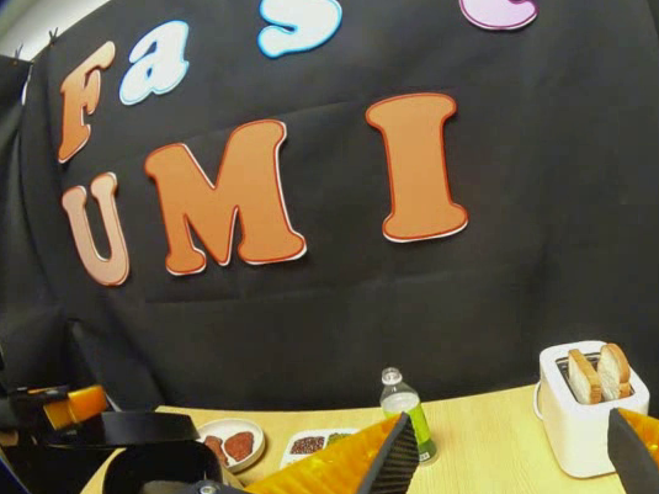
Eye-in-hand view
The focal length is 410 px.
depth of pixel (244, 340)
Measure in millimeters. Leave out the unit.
910
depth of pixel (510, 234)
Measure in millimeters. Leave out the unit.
717
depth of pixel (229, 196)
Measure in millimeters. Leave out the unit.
837
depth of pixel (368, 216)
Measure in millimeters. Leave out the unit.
779
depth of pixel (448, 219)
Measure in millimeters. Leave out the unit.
742
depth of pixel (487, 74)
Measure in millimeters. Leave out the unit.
667
